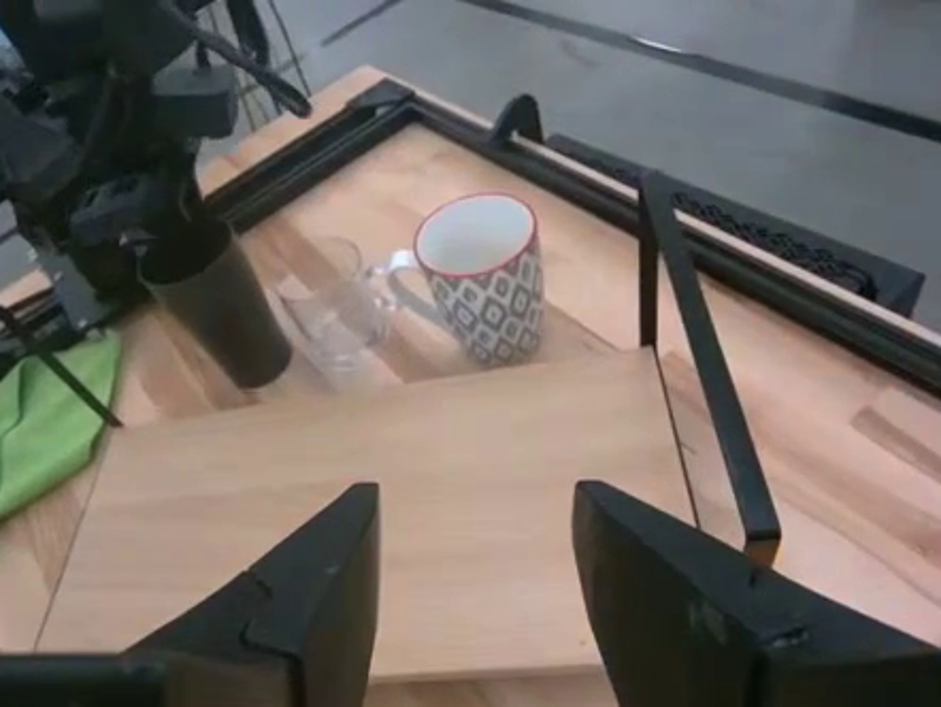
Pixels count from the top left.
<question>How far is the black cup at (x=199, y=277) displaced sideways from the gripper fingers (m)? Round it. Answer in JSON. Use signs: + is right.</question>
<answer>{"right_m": -0.16}</answer>
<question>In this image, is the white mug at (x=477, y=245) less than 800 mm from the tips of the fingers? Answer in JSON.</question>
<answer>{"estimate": true}</answer>
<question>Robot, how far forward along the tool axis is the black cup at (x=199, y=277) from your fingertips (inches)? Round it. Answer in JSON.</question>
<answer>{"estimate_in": 15}</answer>
